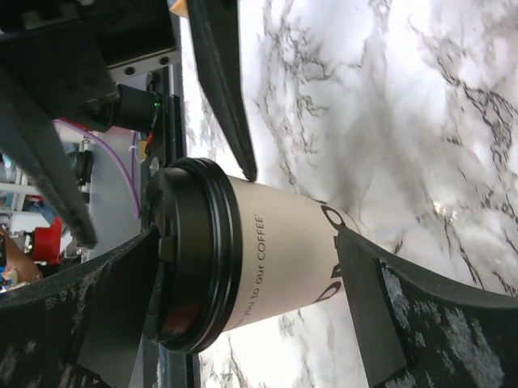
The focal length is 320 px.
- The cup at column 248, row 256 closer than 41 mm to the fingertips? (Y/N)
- Y
